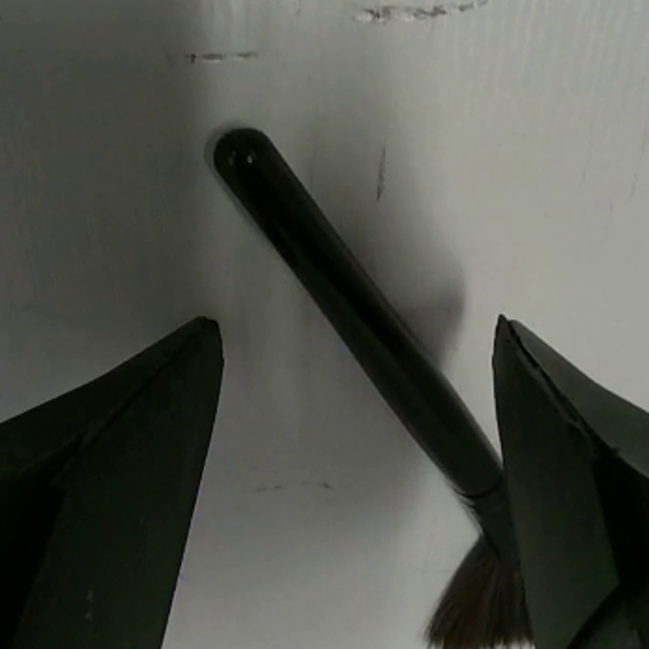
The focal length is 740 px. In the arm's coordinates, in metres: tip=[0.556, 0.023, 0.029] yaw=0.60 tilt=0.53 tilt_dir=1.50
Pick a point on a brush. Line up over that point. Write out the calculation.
Brush: pixel (479, 620)
Where the gripper would land: (353, 330)
Gap right in the image ≈ 0.041 m
Gap up in the image ≈ -0.118 m
Image right, in the arm's axes = (cos(yaw), sin(yaw)) = (cos(0.60), sin(0.60)) = (0.825, 0.565)
Image up, in the arm's axes = (-sin(yaw), cos(yaw)) = (-0.565, 0.825)
Move = gap right × image right + gap up × image up = 0.041 × (0.825, 0.565) + (-0.118) × (-0.565, 0.825) = (0.100, -0.074) m
Goal = tip + move = (0.556, 0.023) + (0.100, -0.074) = (0.656, -0.051) m
Length of the move = √(0.100² + (-0.074)²) = 0.124 m
Lined up before the move (within 0.02 m)? 0.124 ≥ 0.02, so no
